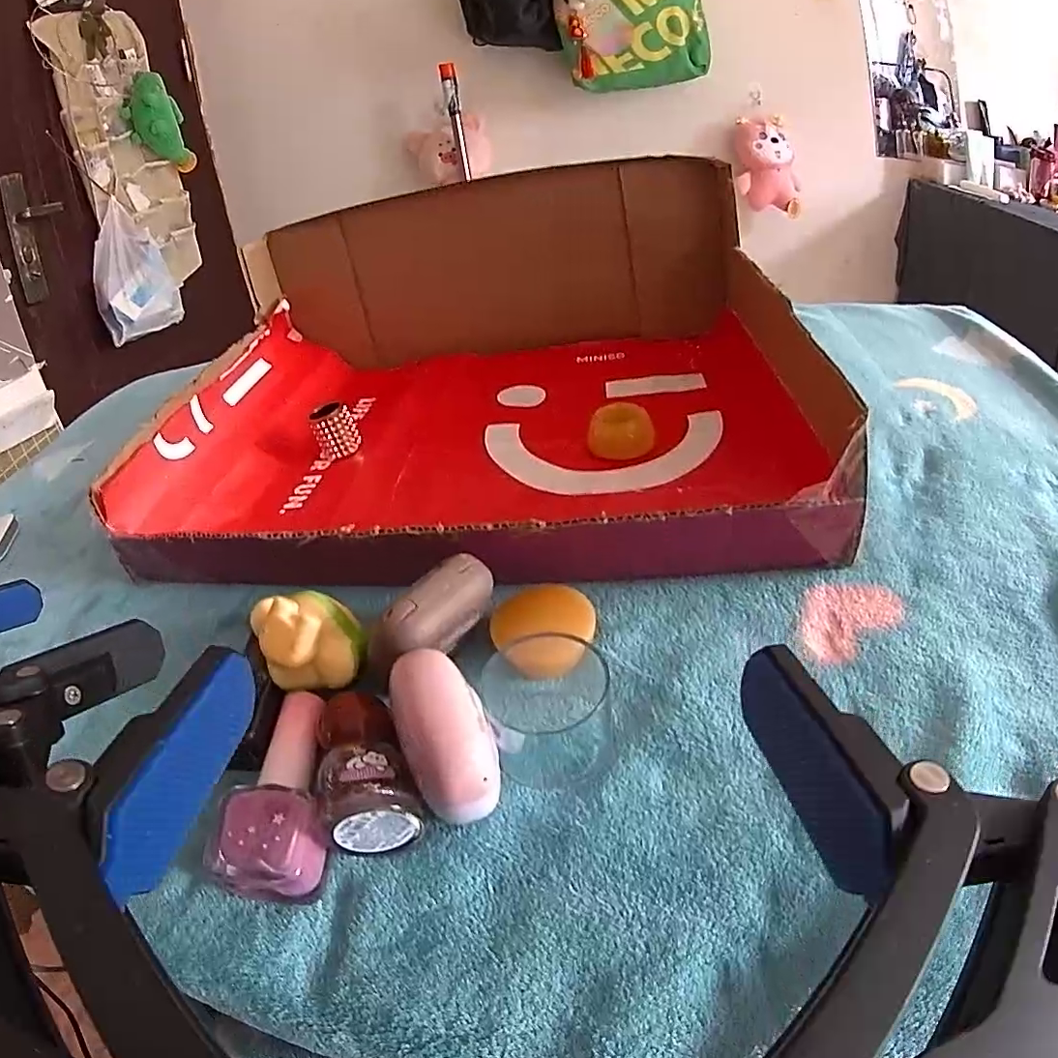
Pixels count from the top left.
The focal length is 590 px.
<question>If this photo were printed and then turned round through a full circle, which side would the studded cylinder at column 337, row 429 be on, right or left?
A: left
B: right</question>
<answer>A</answer>
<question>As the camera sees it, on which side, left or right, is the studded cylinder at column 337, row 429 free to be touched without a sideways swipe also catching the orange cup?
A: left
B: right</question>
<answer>A</answer>
